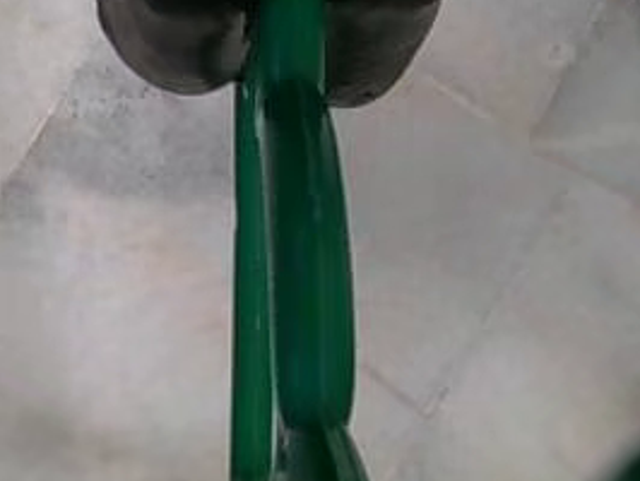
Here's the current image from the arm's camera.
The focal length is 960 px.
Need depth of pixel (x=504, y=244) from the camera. ~64.3 cm
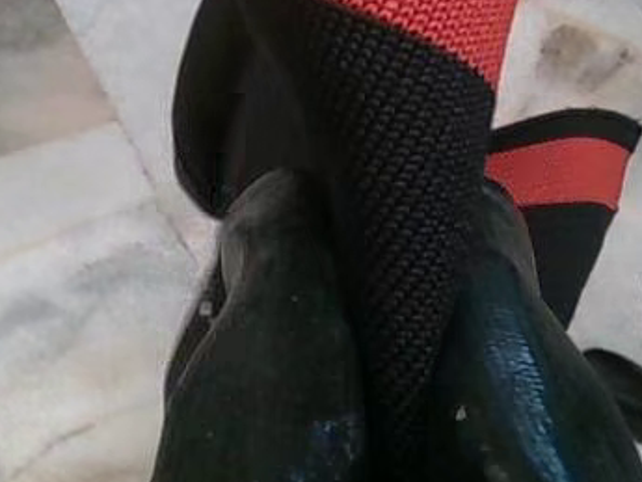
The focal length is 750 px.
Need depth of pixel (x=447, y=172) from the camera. ~6.1 cm
